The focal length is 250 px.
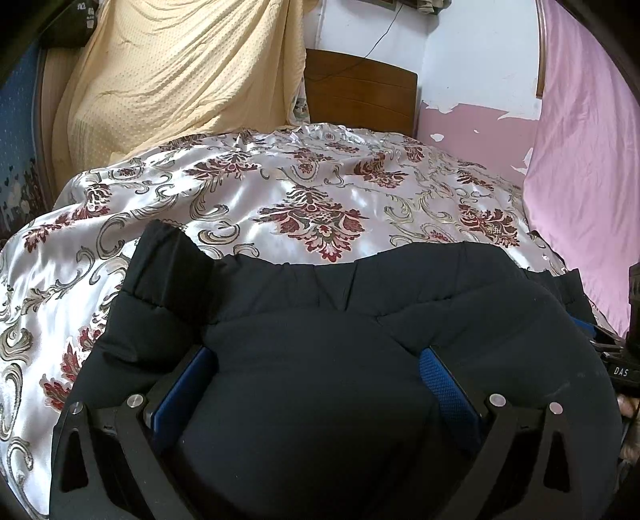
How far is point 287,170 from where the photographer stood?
0.420 meters

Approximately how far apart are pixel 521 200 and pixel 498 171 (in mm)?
433

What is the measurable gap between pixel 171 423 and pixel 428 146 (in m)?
1.324

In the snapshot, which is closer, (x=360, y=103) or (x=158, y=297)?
(x=158, y=297)

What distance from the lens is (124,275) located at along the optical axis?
179 mm

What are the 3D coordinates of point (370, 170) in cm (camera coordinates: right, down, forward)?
(13.2, -26.3, 55.0)

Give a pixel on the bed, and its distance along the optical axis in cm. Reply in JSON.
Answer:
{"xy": [240, 200], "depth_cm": 33.2}

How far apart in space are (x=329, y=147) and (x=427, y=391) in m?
0.891

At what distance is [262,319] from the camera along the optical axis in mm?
124

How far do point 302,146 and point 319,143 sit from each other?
0.416 feet

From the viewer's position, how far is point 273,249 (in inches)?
10.00

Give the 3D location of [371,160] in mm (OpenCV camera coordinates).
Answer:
(138, -293, 555)

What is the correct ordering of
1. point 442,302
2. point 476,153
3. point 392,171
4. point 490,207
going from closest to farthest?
point 442,302, point 490,207, point 392,171, point 476,153

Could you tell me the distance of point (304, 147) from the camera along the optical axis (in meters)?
0.758

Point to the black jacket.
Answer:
[320, 400]

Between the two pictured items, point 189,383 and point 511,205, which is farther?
point 511,205

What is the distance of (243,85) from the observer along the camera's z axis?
27.50 inches

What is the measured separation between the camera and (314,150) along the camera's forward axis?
720 millimetres

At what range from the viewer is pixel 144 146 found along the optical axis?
0.535 metres
